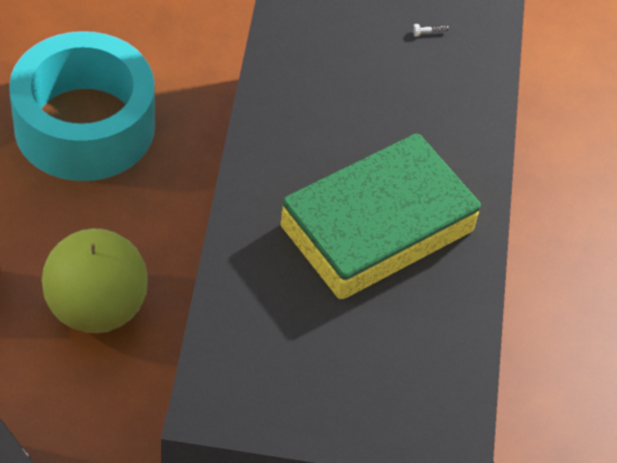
* **more distant: the spot at pixel (x=515, y=64) or the spot at pixel (x=410, y=355):** The spot at pixel (x=515, y=64).
* **camera depth of the sponge located at (x=379, y=215):** 83.9cm.
* **the spot at pixel (x=8, y=86) or the spot at pixel (x=270, y=376) in front:** The spot at pixel (x=270, y=376).
* **the spot at pixel (x=303, y=292) camera distance:** 83.6cm.
